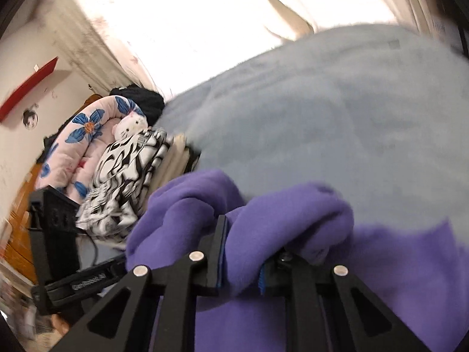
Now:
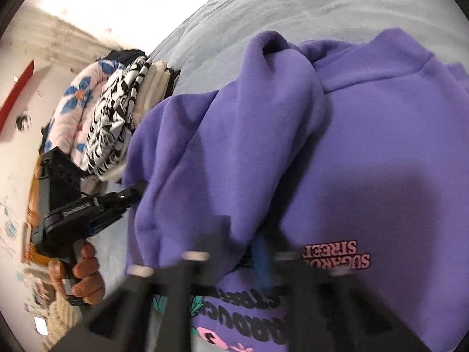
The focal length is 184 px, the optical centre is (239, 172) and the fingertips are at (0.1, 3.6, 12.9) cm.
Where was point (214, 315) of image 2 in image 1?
out of view
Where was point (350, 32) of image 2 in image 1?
[401, 201]
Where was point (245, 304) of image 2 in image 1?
out of view
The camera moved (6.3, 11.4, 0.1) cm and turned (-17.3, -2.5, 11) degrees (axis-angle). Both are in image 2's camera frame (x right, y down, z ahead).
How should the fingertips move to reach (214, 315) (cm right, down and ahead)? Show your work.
Match in image 1: out of view, so can't triangulate
Depth ≈ 12.3 cm
Right of the camera ≈ -2.1 cm
Down from the camera ≈ 12.4 cm
From the fingertips = (right, down, depth) - fingertips = (-2.1, 12.4, 12.3) - (0.1, 3.6, 12.9) = (-2.2, 8.8, -0.6) cm
Between the fingers? no
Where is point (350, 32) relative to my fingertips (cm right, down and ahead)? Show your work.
Match in image 1: (401, 201)
Lens distortion: too large to triangulate
Depth ≈ 13.9 cm
Right of the camera ≈ 13.1 cm
Down from the camera ≈ -16.5 cm
From the fingertips = (right, down, depth) - fingertips = (13.1, -16.5, 13.9) - (0.1, 3.6, 12.9) = (13.0, -20.1, 1.0) cm
Between the fingers? no
